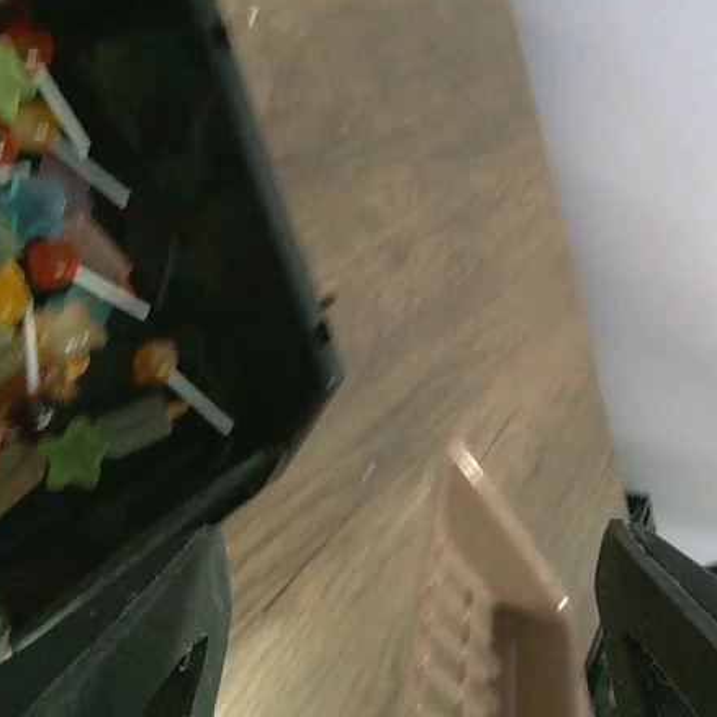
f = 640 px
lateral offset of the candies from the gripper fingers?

0.119 meters to the left.

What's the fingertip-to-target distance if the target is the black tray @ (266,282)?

0.124 meters.

